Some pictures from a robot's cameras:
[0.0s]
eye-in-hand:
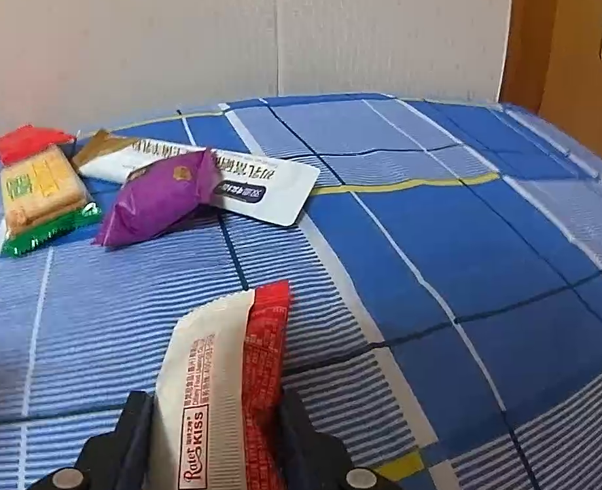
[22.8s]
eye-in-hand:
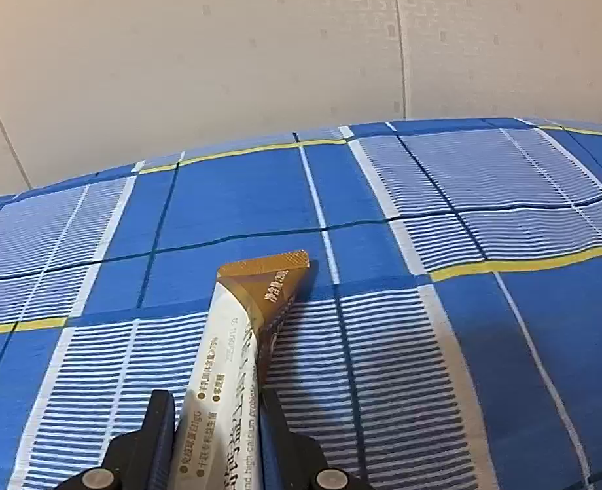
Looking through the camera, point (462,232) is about 0.205 m away.
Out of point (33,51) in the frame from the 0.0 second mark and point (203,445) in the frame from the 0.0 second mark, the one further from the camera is point (33,51) in the frame from the 0.0 second mark.
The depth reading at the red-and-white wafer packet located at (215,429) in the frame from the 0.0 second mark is 0.097 m.
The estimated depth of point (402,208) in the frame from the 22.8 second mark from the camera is 0.226 m.
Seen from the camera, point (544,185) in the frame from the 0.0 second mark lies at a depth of 0.289 m.
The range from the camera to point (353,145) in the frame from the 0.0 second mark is 0.297 m.
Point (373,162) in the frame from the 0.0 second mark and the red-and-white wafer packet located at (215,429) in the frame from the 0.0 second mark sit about 0.221 m from each other.
